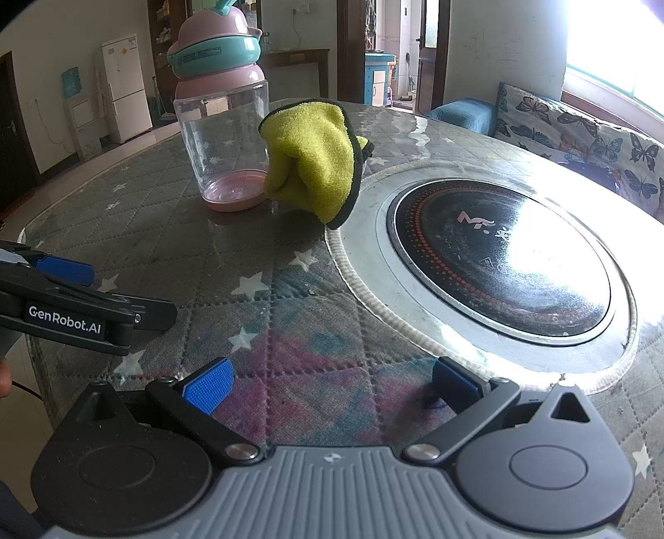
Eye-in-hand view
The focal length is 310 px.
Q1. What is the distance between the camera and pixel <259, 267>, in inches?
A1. around 8.0 in

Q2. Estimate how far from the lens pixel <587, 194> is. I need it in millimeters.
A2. around 334 mm

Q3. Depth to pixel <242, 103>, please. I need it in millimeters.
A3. around 191 mm

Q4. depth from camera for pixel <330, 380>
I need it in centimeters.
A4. around 14.6 cm

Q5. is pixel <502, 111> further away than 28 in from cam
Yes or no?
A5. yes

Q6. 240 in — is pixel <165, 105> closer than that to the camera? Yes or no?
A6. yes

